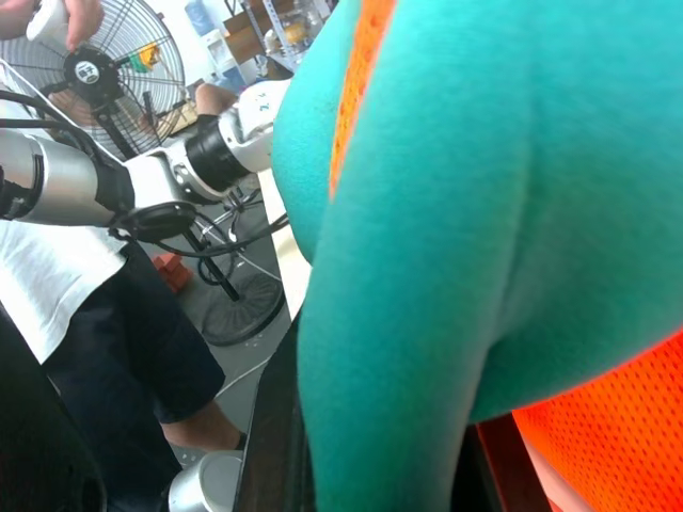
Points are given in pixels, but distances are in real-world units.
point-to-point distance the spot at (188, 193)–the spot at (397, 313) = 0.35 m.
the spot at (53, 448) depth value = 0.20 m.
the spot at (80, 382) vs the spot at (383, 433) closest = The spot at (383, 433).
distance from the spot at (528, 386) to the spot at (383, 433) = 0.02 m.
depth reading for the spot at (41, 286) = 0.50 m.
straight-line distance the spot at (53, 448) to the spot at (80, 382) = 0.40 m.
